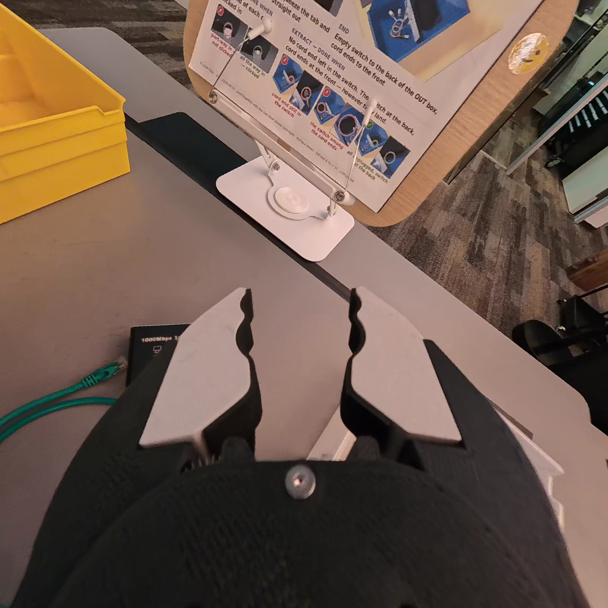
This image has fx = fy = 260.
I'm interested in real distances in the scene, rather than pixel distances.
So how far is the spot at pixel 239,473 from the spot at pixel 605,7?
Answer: Straight line: 722.2cm.
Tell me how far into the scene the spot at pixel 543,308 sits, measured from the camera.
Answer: Around 188.7cm.
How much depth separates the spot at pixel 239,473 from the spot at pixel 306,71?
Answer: 21.5cm more distance.
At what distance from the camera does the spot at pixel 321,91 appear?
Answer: 26.9cm, roughly.
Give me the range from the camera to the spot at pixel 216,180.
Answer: Somewhere near 42.9cm.
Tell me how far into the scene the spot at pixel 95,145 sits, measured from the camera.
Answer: 31.3cm or so.
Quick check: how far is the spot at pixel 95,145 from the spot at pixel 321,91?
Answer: Roughly 28.0cm in a straight line.
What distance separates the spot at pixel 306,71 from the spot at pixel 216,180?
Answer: Roughly 22.3cm in a straight line.
